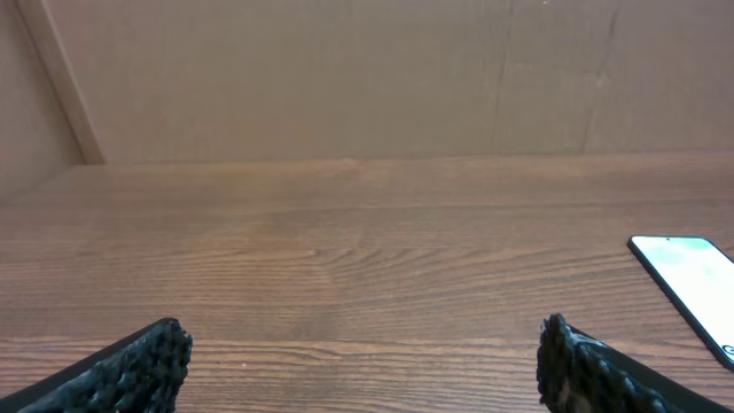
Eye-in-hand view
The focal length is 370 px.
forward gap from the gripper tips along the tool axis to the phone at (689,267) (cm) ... 21
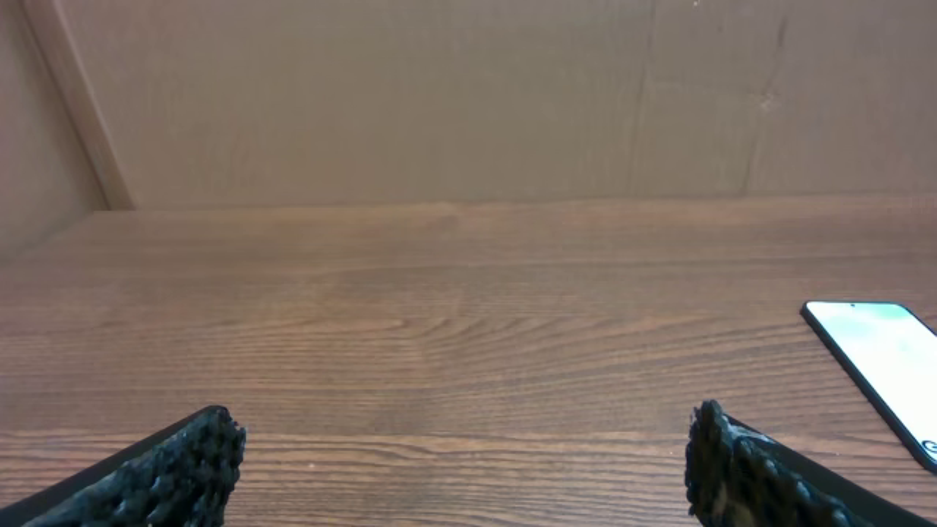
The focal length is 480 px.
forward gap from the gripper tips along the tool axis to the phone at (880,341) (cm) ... 21
